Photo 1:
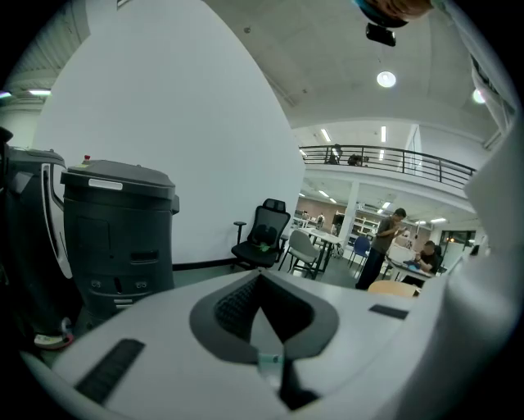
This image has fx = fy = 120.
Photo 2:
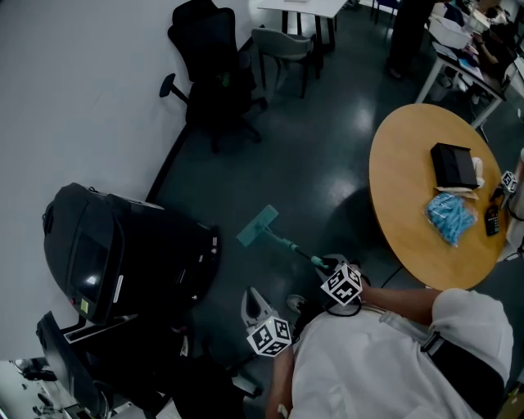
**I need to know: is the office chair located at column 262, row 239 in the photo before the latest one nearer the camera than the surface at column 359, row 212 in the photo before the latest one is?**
yes

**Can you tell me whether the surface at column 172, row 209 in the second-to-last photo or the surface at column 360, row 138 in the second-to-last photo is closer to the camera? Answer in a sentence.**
The surface at column 172, row 209 in the second-to-last photo is closer.

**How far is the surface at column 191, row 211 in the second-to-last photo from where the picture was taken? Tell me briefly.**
Around 4 feet.

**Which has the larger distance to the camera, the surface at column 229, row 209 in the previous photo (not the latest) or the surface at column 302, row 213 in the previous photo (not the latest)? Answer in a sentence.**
I think the surface at column 302, row 213 in the previous photo (not the latest).

